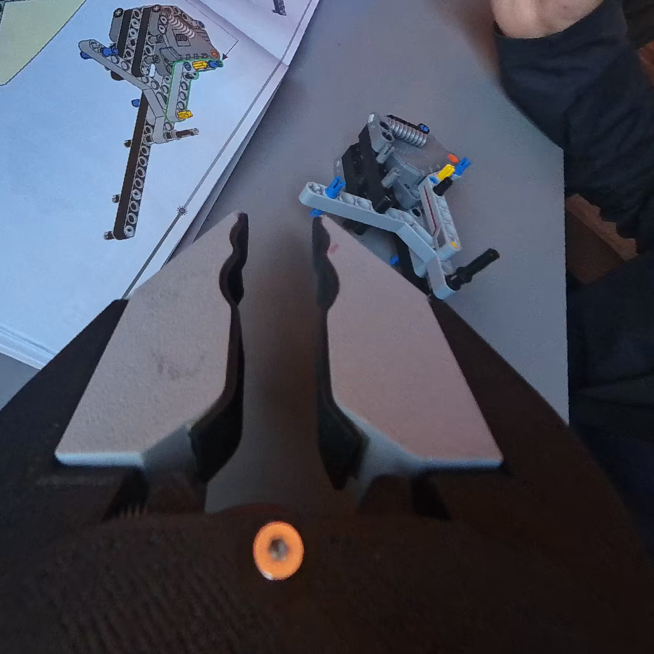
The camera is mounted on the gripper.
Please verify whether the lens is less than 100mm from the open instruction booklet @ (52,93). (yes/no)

no

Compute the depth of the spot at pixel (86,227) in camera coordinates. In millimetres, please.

roughly 141mm

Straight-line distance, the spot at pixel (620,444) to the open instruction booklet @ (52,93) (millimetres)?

roughly 357mm

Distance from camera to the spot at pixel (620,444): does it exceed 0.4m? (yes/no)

no

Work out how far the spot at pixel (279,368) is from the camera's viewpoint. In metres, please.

roughly 0.173m

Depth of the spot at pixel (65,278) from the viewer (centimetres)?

roughly 13.5cm

